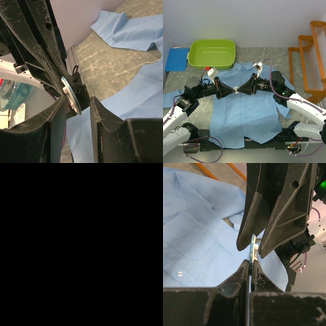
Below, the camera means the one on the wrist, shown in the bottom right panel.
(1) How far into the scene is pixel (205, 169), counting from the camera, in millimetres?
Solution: Around 581 mm
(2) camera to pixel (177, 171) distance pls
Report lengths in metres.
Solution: Around 0.481 m
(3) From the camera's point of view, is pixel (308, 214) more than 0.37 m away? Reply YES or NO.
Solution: NO
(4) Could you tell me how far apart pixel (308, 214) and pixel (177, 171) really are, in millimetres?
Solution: Around 461 mm
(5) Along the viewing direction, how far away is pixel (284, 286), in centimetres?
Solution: Around 46.4 cm
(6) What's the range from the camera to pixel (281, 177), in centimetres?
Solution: Around 16.8 cm
